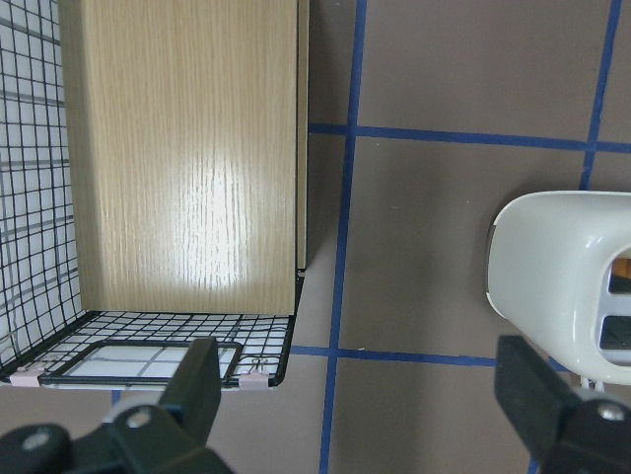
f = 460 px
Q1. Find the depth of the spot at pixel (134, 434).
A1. The spot at pixel (134, 434) sits about 3.7 inches away.

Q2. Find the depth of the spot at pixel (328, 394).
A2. The spot at pixel (328, 394) sits about 19.5 inches away.

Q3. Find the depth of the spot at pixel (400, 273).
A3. The spot at pixel (400, 273) sits about 18.9 inches away.

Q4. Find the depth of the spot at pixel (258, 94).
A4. The spot at pixel (258, 94) sits about 17.0 inches away.

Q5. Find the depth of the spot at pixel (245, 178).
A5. The spot at pixel (245, 178) sits about 17.1 inches away.

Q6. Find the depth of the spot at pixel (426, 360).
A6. The spot at pixel (426, 360) sits about 19.3 inches away.

